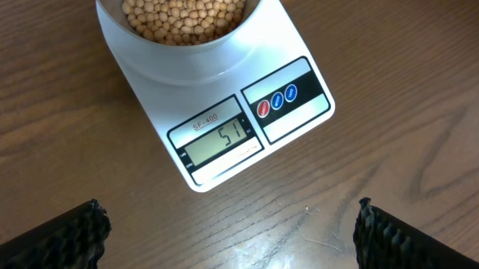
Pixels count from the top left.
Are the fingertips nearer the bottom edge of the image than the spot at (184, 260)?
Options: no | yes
no
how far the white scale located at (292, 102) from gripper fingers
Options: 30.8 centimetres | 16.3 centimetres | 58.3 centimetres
16.3 centimetres
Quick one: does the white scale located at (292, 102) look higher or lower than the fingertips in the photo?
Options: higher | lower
higher
